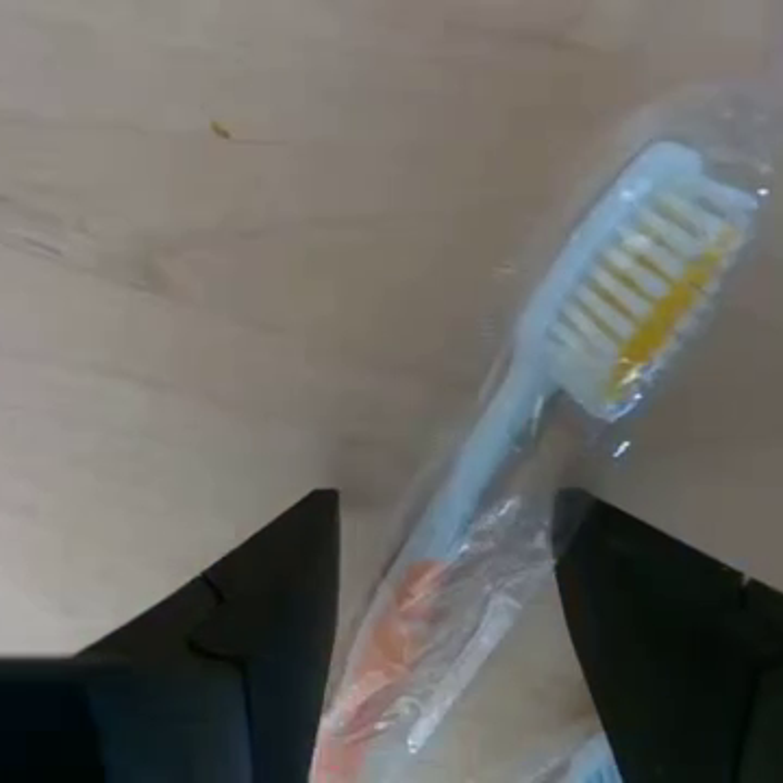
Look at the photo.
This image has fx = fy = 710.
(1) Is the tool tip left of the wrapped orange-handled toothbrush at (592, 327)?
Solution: Yes
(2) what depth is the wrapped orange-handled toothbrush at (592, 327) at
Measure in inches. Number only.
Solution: 3
